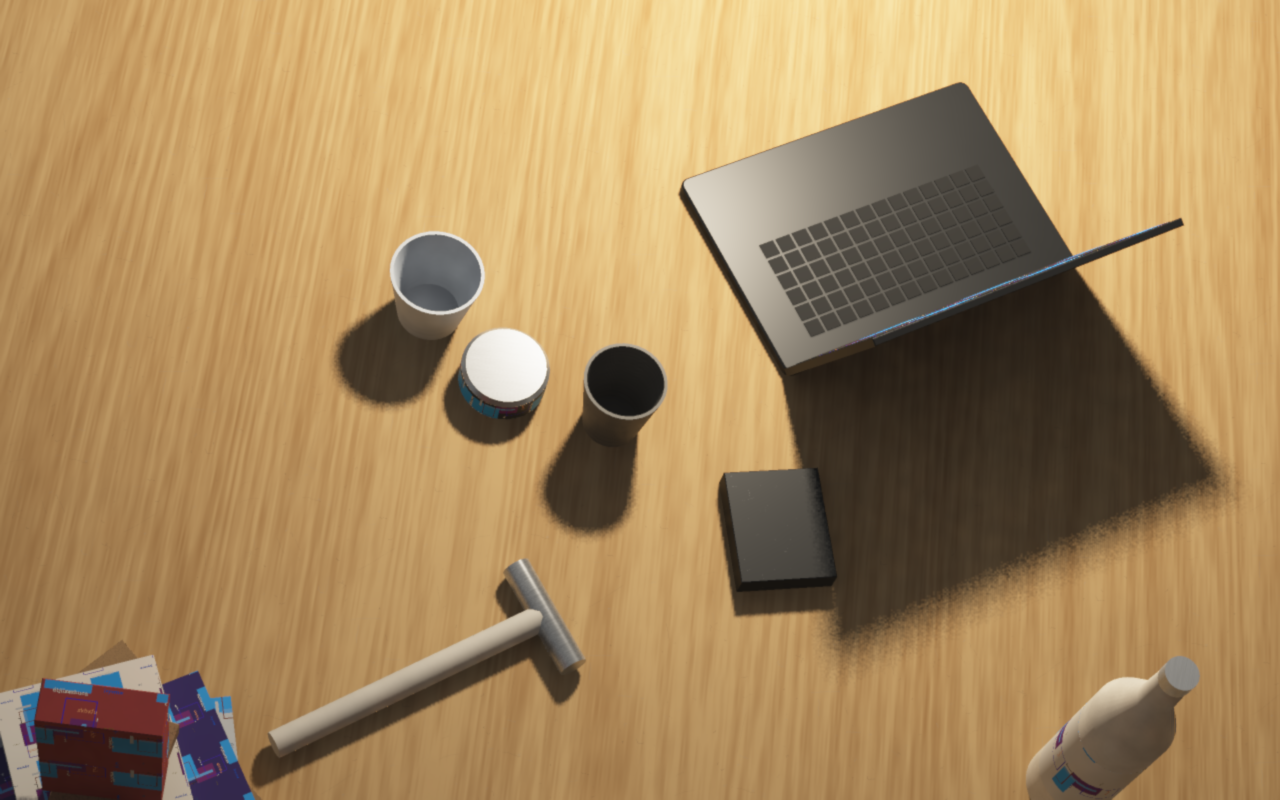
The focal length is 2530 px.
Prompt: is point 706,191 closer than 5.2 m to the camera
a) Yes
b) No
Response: a

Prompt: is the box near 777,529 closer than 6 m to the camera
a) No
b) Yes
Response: b

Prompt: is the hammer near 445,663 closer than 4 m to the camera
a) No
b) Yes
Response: b

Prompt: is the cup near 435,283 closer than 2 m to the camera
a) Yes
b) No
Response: b

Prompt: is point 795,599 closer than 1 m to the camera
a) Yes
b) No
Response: b

